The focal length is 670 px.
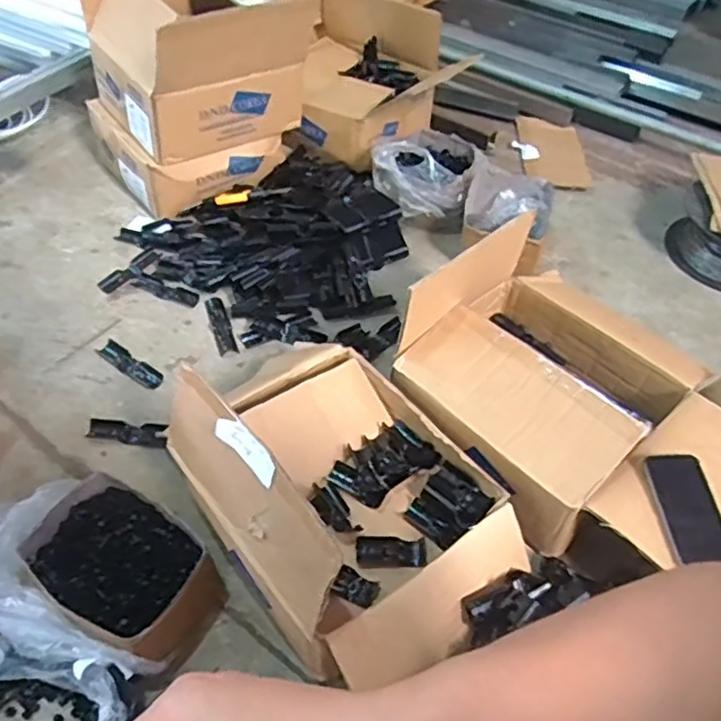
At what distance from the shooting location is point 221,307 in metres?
1.151

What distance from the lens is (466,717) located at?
275mm

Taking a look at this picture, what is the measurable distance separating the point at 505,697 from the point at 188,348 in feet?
2.956

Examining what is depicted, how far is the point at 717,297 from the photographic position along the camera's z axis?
1226 millimetres

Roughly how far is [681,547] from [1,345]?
1036mm

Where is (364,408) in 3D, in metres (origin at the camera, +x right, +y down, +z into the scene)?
(0.005, 0.066, 0.922)

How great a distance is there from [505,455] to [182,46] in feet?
2.674

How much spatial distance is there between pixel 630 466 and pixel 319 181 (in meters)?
0.816

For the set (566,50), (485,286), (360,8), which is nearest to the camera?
(485,286)

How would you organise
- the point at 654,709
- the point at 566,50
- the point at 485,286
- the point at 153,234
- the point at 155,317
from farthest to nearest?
the point at 566,50 > the point at 153,234 > the point at 155,317 > the point at 485,286 > the point at 654,709

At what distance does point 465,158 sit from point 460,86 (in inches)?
14.63

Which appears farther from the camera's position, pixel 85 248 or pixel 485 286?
pixel 85 248

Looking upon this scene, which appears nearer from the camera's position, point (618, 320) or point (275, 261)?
point (618, 320)

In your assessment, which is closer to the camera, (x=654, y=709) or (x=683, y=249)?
(x=654, y=709)

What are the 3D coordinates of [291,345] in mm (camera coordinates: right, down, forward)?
(-112, -25, 1089)

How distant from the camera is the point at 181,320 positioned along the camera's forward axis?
1144mm

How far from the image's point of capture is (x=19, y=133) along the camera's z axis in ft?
4.870

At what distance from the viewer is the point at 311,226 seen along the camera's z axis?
1.211 m

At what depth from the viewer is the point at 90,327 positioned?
3.687 feet

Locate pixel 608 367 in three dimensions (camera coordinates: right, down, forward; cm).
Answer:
(36.9, 1.0, 99.6)

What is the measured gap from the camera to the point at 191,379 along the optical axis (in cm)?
75.0

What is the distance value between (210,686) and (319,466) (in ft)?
1.844

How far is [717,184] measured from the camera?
1255mm
